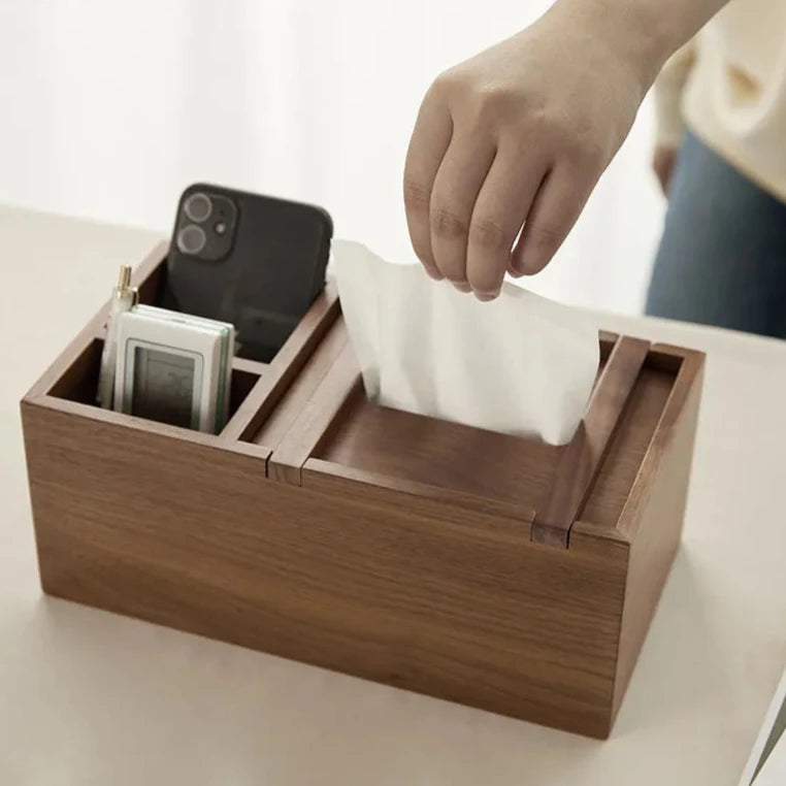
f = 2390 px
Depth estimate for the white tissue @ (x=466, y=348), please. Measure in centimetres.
107 cm
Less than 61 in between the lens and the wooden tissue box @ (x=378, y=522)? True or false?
True
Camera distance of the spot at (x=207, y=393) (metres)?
1.08 m
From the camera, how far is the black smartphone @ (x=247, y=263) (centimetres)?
115 cm
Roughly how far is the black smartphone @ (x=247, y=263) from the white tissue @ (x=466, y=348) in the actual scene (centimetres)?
14 cm
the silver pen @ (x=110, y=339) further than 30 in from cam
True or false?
True
